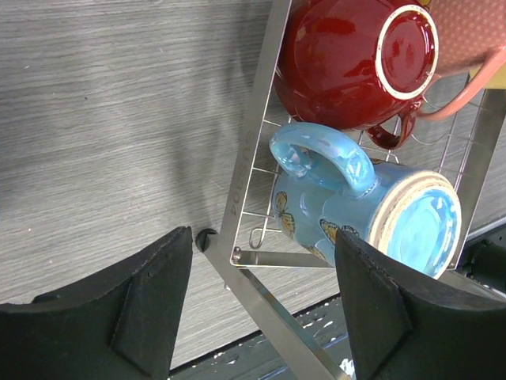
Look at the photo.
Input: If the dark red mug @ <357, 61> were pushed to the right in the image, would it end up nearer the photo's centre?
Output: no
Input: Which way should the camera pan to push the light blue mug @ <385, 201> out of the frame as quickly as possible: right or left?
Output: left
